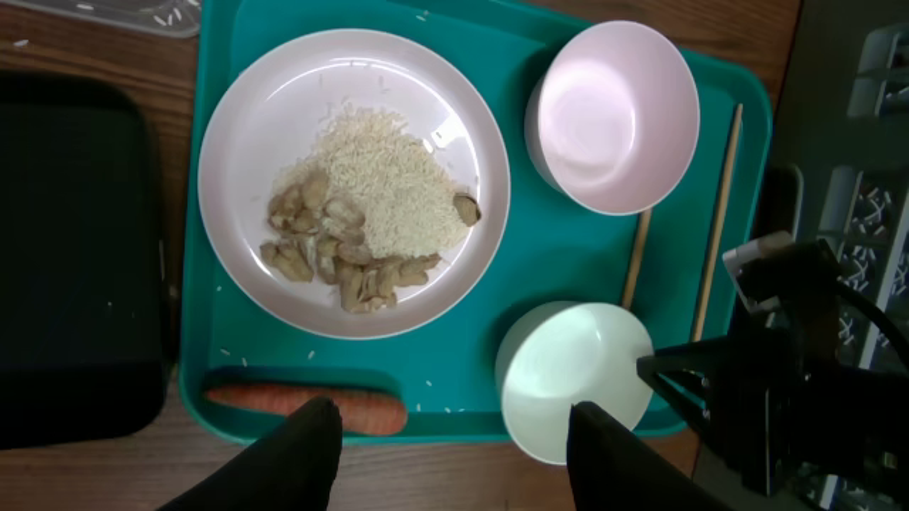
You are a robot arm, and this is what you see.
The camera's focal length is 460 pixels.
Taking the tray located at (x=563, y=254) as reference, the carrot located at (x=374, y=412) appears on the left side in the photo.
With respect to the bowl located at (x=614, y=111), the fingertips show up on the left side of the frame.
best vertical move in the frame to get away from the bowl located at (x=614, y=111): down
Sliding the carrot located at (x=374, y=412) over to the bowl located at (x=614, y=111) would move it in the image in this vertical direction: up.
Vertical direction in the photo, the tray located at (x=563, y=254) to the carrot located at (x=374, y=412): down.
